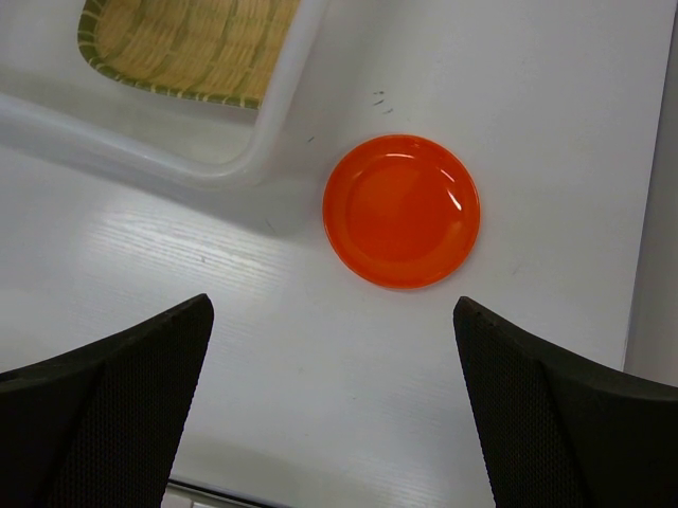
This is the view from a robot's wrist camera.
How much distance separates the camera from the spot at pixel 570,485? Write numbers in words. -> Seventy-two millimetres
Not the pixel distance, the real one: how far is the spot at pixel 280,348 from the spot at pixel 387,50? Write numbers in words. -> Three hundred twenty-six millimetres
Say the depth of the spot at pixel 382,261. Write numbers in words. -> Three hundred ninety-eight millimetres
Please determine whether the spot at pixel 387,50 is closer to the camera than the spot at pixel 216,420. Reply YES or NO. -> NO
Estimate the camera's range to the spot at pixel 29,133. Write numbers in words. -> Four hundred twelve millimetres
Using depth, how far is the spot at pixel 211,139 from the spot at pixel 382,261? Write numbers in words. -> Two hundred ten millimetres
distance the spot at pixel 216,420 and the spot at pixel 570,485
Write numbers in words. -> Three hundred sixty-three millimetres
